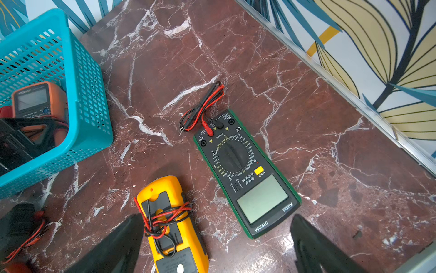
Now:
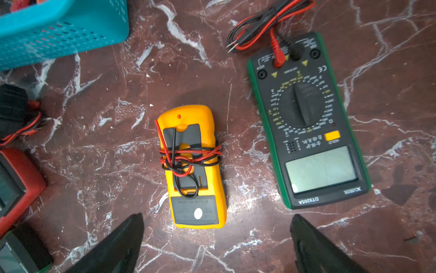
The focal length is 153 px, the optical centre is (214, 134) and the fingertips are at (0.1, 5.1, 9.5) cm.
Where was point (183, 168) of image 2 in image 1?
[161, 230]
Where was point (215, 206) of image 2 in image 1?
[192, 257]
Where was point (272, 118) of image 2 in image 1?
[217, 170]
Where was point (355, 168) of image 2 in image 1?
[283, 188]
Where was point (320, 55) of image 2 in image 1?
[235, 122]
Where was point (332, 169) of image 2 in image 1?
[269, 195]
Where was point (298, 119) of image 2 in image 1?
[234, 165]
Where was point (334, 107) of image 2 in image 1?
[253, 150]
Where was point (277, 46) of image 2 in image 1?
[205, 125]
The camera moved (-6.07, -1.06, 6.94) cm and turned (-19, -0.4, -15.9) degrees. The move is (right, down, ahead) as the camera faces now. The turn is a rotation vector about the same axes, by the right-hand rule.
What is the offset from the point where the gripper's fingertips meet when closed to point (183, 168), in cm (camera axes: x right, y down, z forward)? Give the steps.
Same point in image 1: (161, 230)
Lens distortion: small
With the camera's turn undone = (161, 230) rotated by (19, 0.4, 15.9) degrees = (153, 155)
Parallax in x = 153 - 183 = -30 px
Pixels from centre = 153 - 214 = -61 px
Depth = (focal length * move right - pixels from centre * move ahead) / parallax = (153 * (-6.07) - (-61) * 6.94) / (-30) = (-928.71 - (-423.34)) / (-30) = -505.37 / (-30) = 16.8 cm
Right of the camera: about -3.4 cm
Down from the camera: about 3.5 cm
From the fingertips = (right, down, depth) - fingertips = (-3.4, 3.5, 16.8) - (0.1, 5.1, 9.5) = (-3.5, -1.6, 7.3) cm
Between the fingers? no
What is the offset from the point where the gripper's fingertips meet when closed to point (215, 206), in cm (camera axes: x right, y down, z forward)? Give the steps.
Same point in image 1: (192, 257)
Lens distortion: small
With the camera's turn undone = (192, 257) rotated by (19, 0.4, 15.9) degrees = (176, 181)
Parallax in x = 176 - 215 = -39 px
Pixels from centre = 176 - 214 = -38 px
Depth = (focal length * move right - pixels from centre * move ahead) / parallax = (153 * (-6.07) - (-38) * 6.94) / (-39) = (-928.71 - (-263.72)) / (-39) = -664.99 / (-39) = 17.1 cm
Right of the camera: about 0.2 cm
Down from the camera: about 7.5 cm
From the fingertips = (right, down, depth) - fingertips = (0.2, 7.5, 17.1) - (0.1, 5.1, 9.5) = (0.1, 2.4, 7.6) cm
Between the fingers? no
